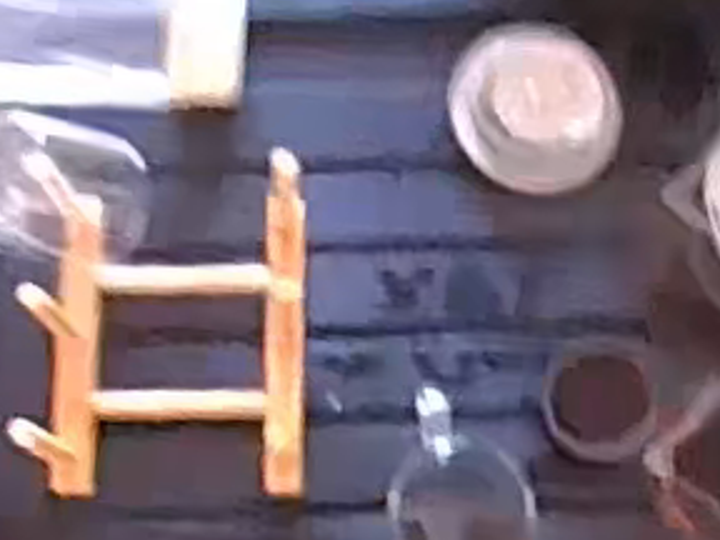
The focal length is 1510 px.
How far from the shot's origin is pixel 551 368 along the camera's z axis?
27.02 inches

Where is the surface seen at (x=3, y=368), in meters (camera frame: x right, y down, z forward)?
(-0.168, 0.046, 0.715)

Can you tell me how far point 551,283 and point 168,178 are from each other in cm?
19.6

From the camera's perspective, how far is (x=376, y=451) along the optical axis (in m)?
0.712

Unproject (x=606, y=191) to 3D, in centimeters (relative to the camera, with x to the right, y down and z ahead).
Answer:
(11.9, -3.8, 72.6)

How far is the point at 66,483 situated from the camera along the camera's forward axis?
2.243 ft

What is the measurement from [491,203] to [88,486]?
0.230 metres

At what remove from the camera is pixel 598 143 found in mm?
725

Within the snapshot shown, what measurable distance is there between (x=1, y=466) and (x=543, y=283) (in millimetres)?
269

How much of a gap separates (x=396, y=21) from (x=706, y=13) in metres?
0.155

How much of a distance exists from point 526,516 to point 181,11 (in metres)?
0.276

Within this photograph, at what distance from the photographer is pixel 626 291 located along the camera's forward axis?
71.3 centimetres

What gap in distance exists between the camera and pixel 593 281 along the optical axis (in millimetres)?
715

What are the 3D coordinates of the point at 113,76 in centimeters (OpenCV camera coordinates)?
(-11.8, -9.3, 71.7)

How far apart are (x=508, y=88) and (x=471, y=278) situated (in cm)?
9.5

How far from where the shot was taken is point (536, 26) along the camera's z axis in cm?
74.1

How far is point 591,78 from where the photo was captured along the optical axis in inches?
28.53

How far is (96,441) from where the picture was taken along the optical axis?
2.288 ft
